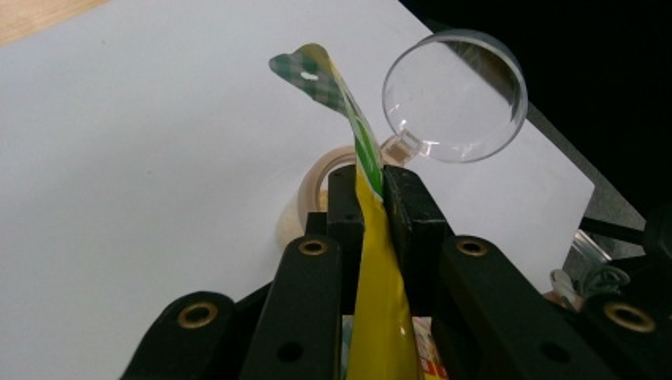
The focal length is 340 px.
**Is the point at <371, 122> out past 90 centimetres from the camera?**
no

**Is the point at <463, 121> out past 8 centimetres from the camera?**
yes

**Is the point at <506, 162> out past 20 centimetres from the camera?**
yes

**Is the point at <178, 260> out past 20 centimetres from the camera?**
yes

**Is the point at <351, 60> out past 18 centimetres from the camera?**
yes

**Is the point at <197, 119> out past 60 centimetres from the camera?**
no

